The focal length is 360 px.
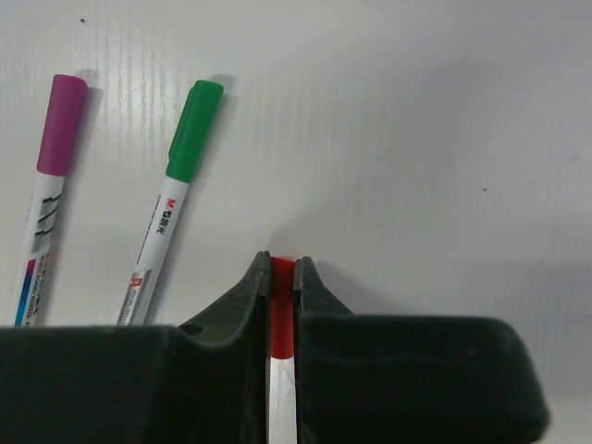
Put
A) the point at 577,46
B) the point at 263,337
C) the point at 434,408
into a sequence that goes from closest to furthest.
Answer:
the point at 434,408
the point at 263,337
the point at 577,46

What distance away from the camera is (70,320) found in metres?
0.16

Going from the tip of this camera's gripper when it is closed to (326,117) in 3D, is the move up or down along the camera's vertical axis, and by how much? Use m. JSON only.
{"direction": "up", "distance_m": 0.059}

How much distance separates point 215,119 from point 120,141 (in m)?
0.04

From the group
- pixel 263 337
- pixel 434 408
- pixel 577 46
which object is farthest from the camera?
pixel 577 46

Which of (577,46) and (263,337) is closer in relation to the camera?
(263,337)

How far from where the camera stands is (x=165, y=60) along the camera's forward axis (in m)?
0.15

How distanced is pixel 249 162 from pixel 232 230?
0.098ft

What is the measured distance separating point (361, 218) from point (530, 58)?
93mm

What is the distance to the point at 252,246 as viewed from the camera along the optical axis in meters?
0.16

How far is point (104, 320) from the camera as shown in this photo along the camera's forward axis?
0.16m

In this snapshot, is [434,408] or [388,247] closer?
[434,408]

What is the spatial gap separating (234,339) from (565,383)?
155 mm

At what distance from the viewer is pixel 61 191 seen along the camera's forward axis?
0.16m

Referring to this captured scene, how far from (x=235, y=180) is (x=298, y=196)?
28 mm

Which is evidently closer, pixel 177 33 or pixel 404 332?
pixel 404 332

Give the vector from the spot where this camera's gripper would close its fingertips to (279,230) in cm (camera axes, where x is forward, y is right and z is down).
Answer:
(0.5, -0.7, -1.2)

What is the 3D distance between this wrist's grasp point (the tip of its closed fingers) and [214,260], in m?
0.04

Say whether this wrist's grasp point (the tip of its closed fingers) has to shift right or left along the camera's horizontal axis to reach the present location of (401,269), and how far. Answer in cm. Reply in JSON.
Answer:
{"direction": "right", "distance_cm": 4.5}

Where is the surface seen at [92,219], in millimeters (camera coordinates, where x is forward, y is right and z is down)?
(160, -93, 0)

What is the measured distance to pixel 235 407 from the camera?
66 millimetres

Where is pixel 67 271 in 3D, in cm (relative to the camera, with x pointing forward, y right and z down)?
(16.2, -10.6, 2.3)

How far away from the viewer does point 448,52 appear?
146mm

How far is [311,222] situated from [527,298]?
95 millimetres

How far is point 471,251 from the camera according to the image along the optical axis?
150 millimetres

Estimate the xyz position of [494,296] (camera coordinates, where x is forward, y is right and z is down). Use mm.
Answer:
(151, 80, 32)

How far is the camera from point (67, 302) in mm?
163
